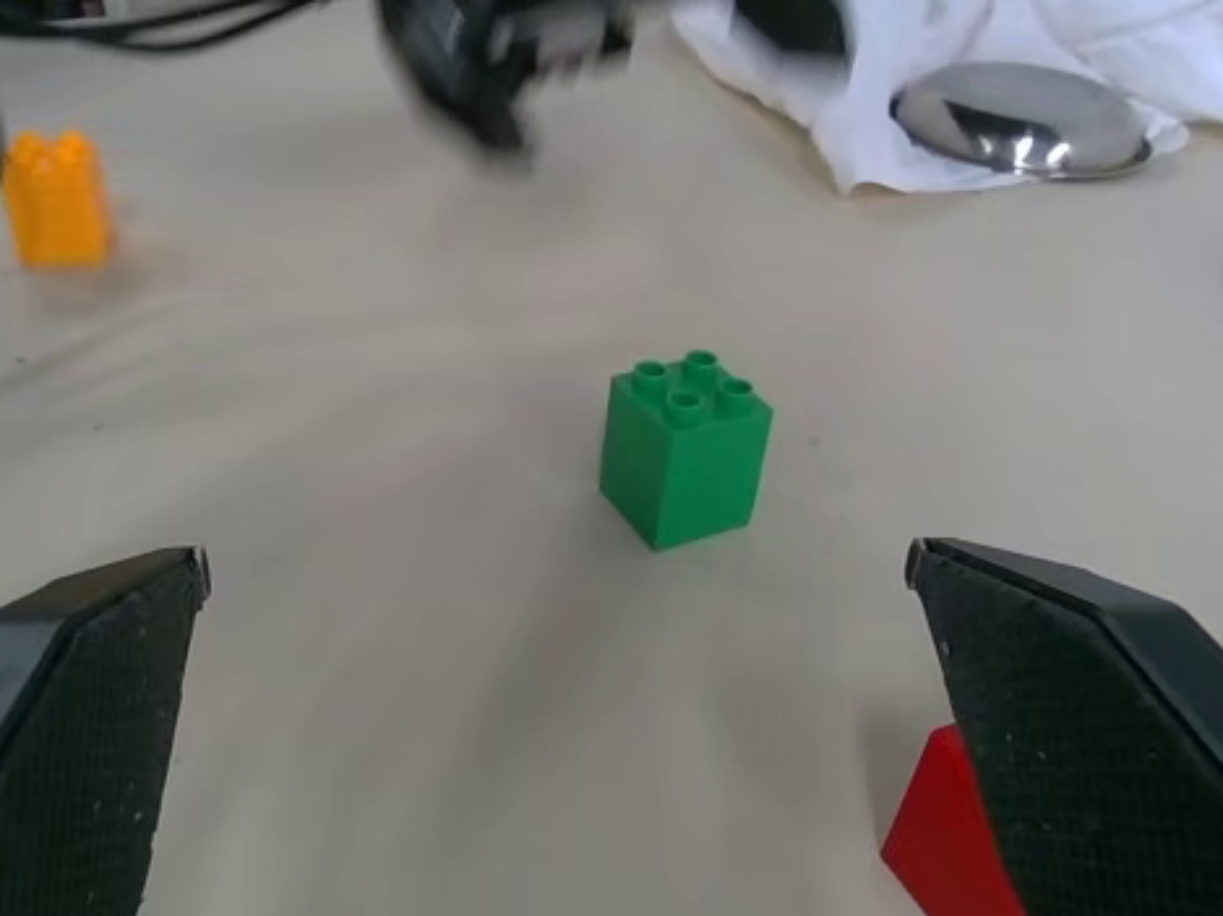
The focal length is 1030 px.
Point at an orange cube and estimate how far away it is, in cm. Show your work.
Location: (61, 199)
Endpoints: (57, 134), (57, 267)
Span in pixels = 267 − 134 = 133 px
Real span ≈ 5.0 cm
Distance from the camera = focal length × real span ÷ span in pixels = 1030 × 5.0 ÷ 133 = 38.7 cm
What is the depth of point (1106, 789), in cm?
7.2
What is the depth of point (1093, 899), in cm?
7.3
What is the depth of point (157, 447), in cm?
30.7
